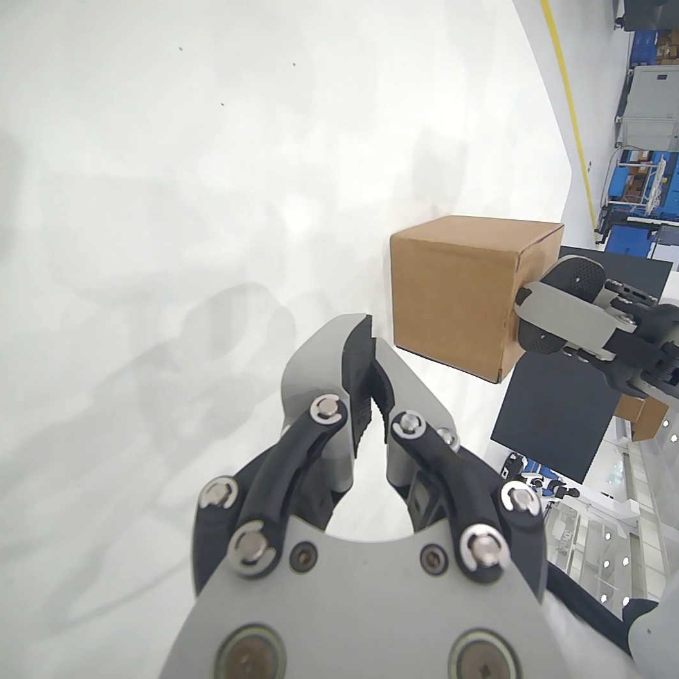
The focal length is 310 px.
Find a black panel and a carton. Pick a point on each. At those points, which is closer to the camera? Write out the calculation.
Black panel: at (559, 411), depth: about 102.6 cm
Carton: at (450, 302), depth: about 18.4 cm
Depths: 18.4 < 102.6
Answer: carton
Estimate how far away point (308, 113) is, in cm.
12.8
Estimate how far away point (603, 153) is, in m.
4.228
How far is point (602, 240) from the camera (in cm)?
553.2
